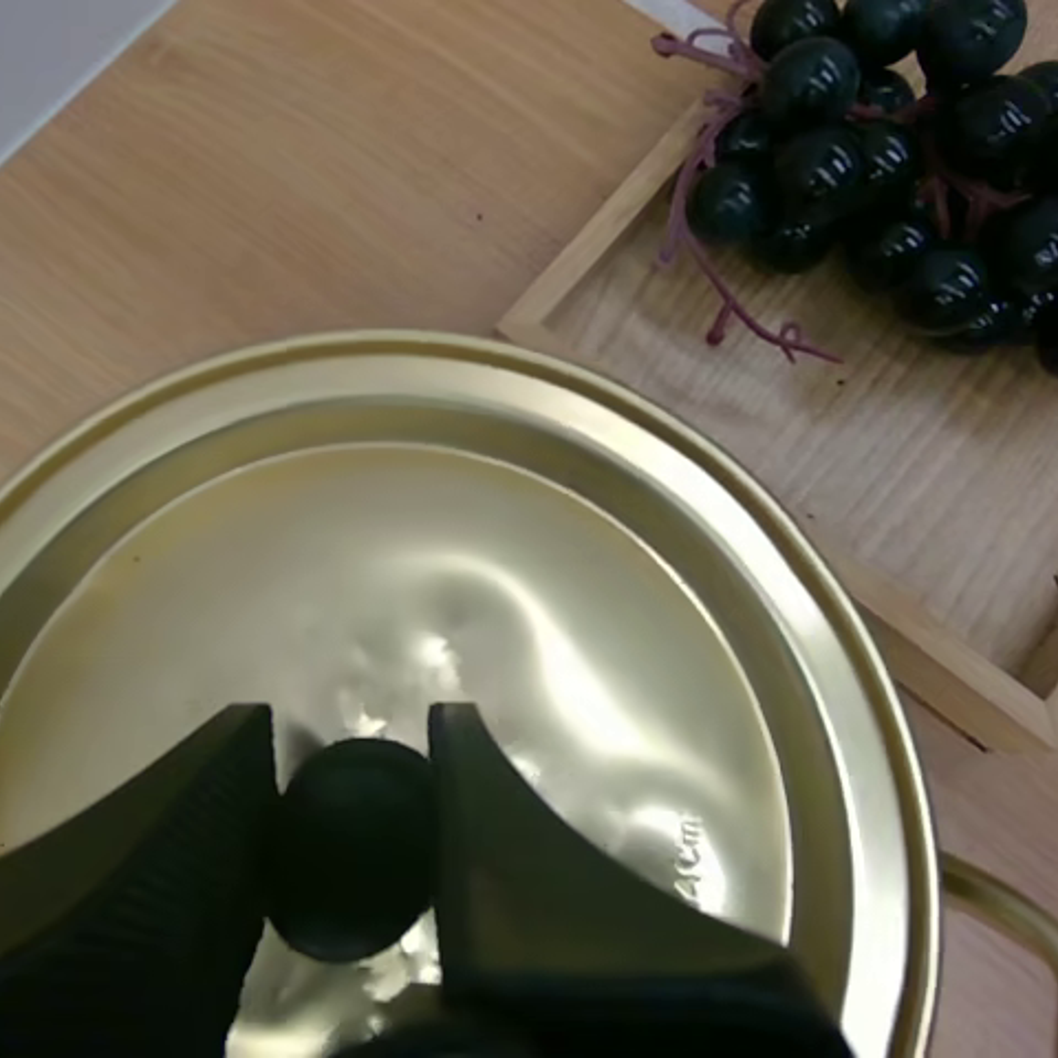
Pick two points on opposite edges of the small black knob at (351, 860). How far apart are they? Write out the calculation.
Actual size ≈ 2.9 cm
Edge pixels: (351, 739), (351, 962)
Size in pixels = 962 - 739 = 223 px
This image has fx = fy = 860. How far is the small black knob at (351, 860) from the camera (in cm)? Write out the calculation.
Distance = focal length · actual size / size in pixels = 860 · 2.9 / 223 = 11.2 cm
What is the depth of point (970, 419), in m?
0.22
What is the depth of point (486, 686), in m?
0.14
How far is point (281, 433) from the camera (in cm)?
15.1
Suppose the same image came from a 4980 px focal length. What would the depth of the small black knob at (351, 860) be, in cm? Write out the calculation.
Distance = focal length · actual size / size in pixels = 4980 · 2.9 / 223 = 64.8 cm
